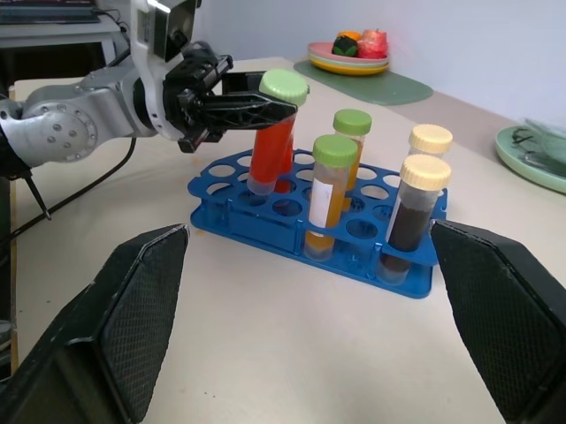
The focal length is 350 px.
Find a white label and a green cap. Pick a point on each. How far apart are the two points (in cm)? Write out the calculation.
White label: pixel (321, 194), depth ≈ 27.1 cm
Green cap: pixel (332, 150), depth ≈ 24.9 cm
Difference in the image plane ≈ 3.1 cm
Depth difference = 27.1 - 24.9 = 2.2 cm
Total distance = √(difference in the image plane² + depth difference²) = √(3.1² + 2.2²) = 3.8 cm
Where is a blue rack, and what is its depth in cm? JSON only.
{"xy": [270, 223], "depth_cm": 31.9}
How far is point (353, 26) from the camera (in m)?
0.884
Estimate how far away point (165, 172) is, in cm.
43.4
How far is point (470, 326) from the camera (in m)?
0.080
